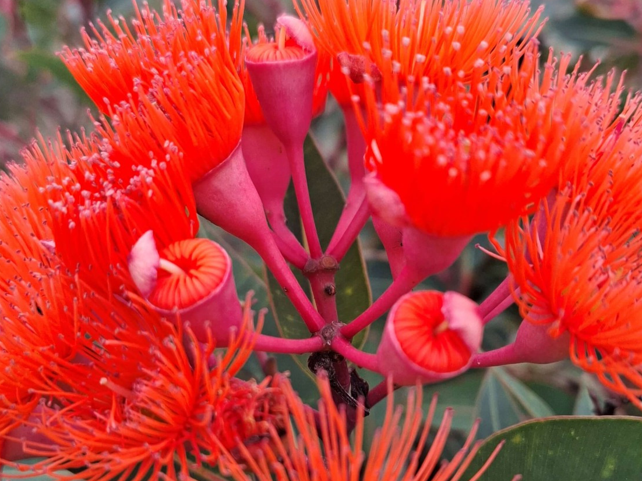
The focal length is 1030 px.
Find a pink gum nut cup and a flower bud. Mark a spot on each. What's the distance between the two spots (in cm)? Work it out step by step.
Pink gum nut cup: pixel (189, 285), depth ≈ 14.3 cm
Flower bud: pixel (284, 79), depth ≈ 15.8 cm
Gap in the image plane ≈ 3.4 cm
Depth gap = 15.8 − 14.3 = 1.5 cm
Distance = √(gap in the image plane² + depth gap²) = √(3.4² + 1.5²) = 3.7 cm
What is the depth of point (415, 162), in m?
0.143
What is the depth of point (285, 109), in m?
0.161
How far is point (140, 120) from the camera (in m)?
0.157
